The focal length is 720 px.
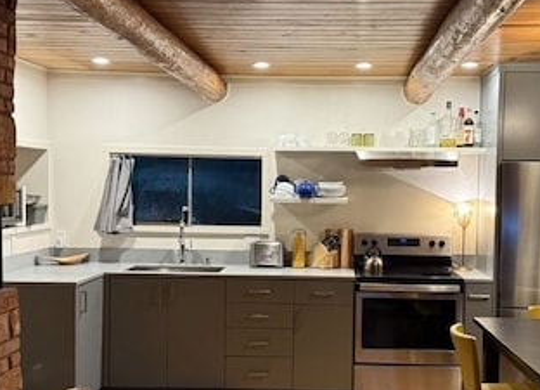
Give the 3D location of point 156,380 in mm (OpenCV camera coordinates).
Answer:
(-817, 1347, 5296)

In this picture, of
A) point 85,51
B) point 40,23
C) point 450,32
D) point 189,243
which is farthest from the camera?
point 189,243

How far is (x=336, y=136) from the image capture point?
18.9 ft

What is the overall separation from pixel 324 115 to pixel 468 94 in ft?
3.81

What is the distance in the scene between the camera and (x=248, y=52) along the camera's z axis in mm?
4903

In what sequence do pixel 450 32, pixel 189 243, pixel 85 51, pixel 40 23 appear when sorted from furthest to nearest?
pixel 189 243, pixel 85 51, pixel 40 23, pixel 450 32

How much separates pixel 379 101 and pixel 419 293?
5.42 ft

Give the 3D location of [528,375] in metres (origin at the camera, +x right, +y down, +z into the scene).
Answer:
(1.14, 0.79, 3.08)

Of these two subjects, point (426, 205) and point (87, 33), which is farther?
point (426, 205)

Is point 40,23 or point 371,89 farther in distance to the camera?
point 371,89

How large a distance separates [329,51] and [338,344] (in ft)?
6.74

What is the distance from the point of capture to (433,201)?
19.0ft

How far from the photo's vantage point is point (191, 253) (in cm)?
593

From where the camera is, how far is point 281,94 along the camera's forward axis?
232 inches

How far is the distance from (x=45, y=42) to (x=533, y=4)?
296 cm

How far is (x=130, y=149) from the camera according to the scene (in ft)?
19.6

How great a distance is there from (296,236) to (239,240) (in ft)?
1.62

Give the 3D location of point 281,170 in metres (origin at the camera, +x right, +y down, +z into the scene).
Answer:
(0.10, -0.19, 5.90)

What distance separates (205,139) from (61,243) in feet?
4.69

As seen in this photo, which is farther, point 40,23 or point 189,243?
point 189,243

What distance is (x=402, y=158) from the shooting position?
5252 mm

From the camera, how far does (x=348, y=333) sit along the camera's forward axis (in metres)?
5.15

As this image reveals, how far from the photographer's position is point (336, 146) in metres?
5.72
